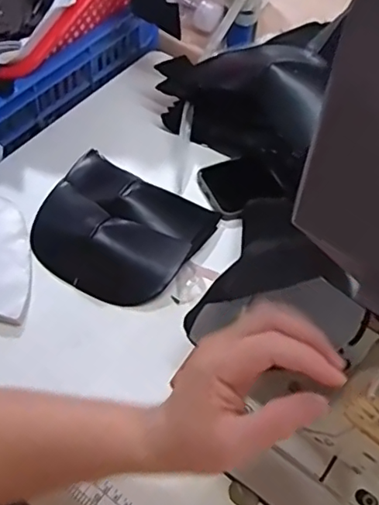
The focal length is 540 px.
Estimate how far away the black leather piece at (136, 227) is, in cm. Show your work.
Endpoints: (43, 201), (179, 271)
Physical size: about 15.6 cm
Size in the image = sqrt((179 - 43)^2 + (271 - 201)^2) = 153 px
Distance = focal length * physical size / size in the image = 540 * 15.6 / 153 = 55.1 cm
